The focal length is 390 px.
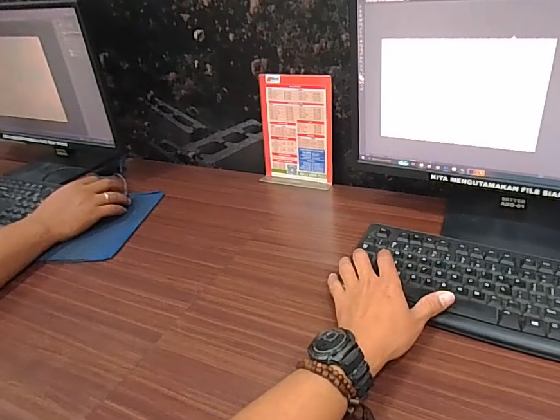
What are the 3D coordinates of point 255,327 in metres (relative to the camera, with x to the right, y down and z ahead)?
(-0.027, 0.139, 0.487)

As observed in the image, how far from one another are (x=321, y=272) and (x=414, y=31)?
359 mm

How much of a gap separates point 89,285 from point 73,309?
4.2cm

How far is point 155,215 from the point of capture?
0.748 metres

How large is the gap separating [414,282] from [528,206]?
260 millimetres

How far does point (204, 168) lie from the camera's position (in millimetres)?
944

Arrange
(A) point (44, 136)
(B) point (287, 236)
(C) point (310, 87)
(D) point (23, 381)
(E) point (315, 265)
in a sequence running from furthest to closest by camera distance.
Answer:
1. (A) point (44, 136)
2. (C) point (310, 87)
3. (B) point (287, 236)
4. (E) point (315, 265)
5. (D) point (23, 381)

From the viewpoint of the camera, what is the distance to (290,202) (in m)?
0.738

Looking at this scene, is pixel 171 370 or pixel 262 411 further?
pixel 171 370

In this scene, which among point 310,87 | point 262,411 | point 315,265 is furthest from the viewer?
point 310,87

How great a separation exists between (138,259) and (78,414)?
24.4 cm

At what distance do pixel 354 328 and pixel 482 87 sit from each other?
1.183ft

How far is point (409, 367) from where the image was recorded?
1.345 ft

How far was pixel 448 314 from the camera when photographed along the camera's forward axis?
441 mm

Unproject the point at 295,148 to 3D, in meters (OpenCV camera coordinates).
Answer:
(0.034, -0.126, 0.777)

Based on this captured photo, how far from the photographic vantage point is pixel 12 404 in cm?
44.9

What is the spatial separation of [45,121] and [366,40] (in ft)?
2.469

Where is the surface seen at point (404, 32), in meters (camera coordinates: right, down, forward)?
(0.172, -0.245, 0.502)

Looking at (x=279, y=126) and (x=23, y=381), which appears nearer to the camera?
(x=23, y=381)

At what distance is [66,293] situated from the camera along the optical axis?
595 mm

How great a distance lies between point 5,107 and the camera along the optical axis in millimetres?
964

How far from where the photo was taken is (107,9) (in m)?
0.847
